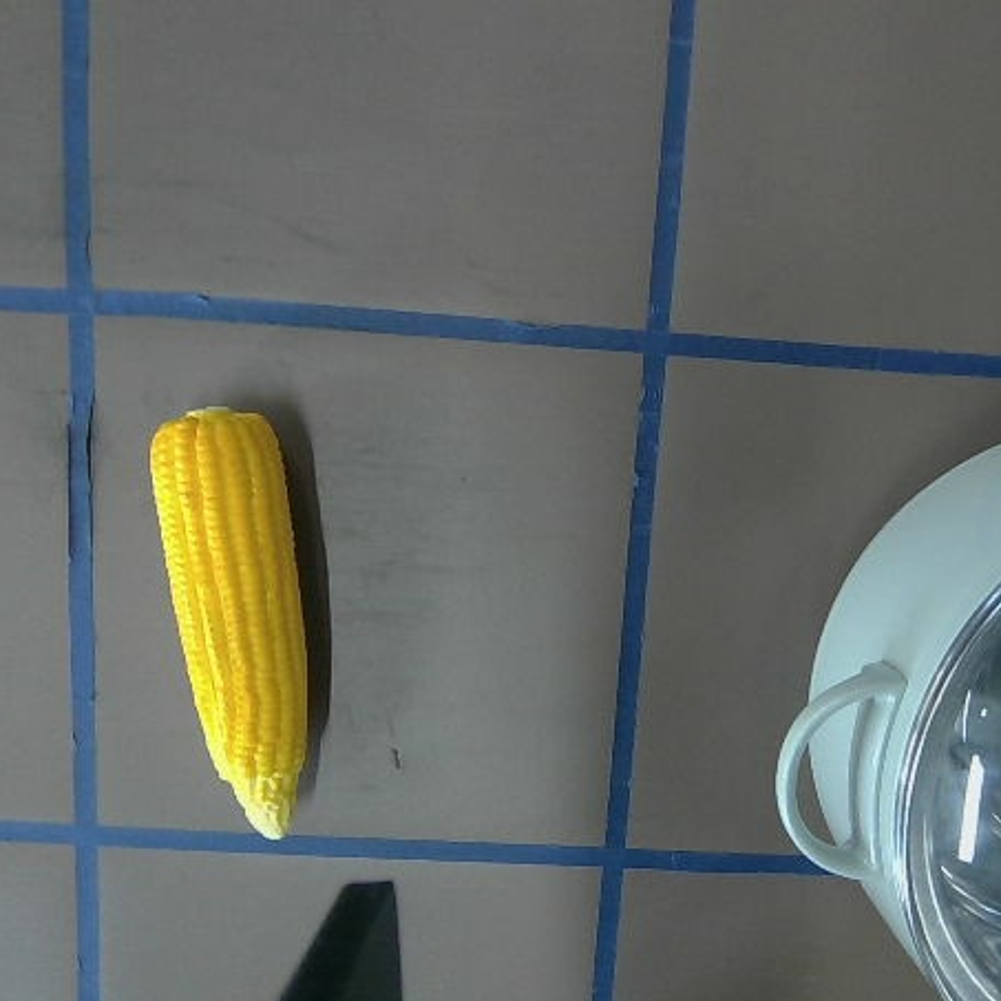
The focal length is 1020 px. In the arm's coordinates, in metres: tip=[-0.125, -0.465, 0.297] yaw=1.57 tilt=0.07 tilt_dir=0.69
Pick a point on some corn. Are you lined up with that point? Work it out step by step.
Corn: pixel (215, 462)
Spot straight below the gripper: (618, 555)
Error right in the image ≈ -0.158 m
Error up in the image ≈ 0.048 m
Image right, in the arm's axes = (cos(yaw), sin(yaw)) = (cos(1.57), sin(1.57)) = (0.001, 1.000)
Image up, in the arm's axes = (-sin(yaw), cos(yaw)) = (-1.000, 0.001)
Move = error right * image right + error up * image up = -0.158 * (0.001, 1.000) + 0.048 * (-1.000, 0.001) = (-0.048, -0.158) m
Goal = tip + move = (-0.125, -0.465) + (-0.048, -0.158) = (-0.173, -0.623) m
Distance to move = sqrt((-0.048)^2 + (-0.158)^2) = 0.165 m
Lined up (within 0.02 m)? 0.165 >= 0.02, so no
